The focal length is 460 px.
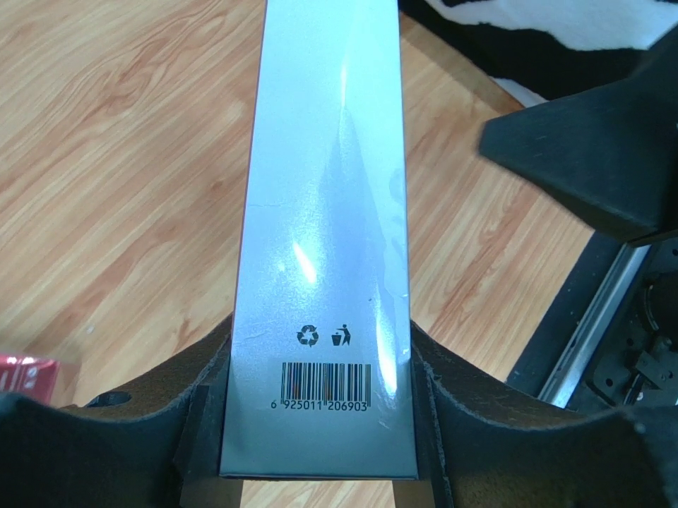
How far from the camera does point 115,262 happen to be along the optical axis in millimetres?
308

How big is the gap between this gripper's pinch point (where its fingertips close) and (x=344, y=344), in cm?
4.1

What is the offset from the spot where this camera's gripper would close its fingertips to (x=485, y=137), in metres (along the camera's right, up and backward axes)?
(0.062, 0.065, -0.027)

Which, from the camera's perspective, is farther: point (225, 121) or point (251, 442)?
point (225, 121)

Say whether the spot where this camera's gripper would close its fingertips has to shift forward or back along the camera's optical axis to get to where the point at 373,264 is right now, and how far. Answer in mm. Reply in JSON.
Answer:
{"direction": "back", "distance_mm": 33}

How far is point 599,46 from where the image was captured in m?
0.340

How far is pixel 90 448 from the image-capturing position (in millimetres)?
44

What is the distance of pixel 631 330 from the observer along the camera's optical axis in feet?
1.232

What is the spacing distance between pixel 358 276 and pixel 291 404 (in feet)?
0.113

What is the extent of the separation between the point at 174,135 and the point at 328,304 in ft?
0.923

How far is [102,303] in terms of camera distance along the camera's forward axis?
0.299 meters

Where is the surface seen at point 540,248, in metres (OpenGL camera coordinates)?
(0.169, 0.004, -0.389)

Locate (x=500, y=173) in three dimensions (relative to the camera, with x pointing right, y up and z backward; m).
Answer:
(0.139, 0.069, -0.401)

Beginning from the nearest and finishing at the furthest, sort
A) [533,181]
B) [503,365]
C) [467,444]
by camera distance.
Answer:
1. [467,444]
2. [533,181]
3. [503,365]

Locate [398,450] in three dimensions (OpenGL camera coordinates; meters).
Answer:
(0.013, -0.043, -0.101)

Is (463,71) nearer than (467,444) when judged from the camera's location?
No

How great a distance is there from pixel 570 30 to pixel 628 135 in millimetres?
200

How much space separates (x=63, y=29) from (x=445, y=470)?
41.5cm

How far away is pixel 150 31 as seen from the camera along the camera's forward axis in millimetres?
363

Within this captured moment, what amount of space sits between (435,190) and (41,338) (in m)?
0.306

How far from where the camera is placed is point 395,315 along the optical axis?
11.1 cm

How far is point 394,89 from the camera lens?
0.134 m

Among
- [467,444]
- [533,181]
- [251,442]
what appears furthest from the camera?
[533,181]

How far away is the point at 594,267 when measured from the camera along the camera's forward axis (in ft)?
1.301

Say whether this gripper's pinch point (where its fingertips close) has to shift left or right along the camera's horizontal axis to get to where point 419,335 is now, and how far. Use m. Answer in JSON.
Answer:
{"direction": "right", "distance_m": 0.026}

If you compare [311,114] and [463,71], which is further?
[463,71]
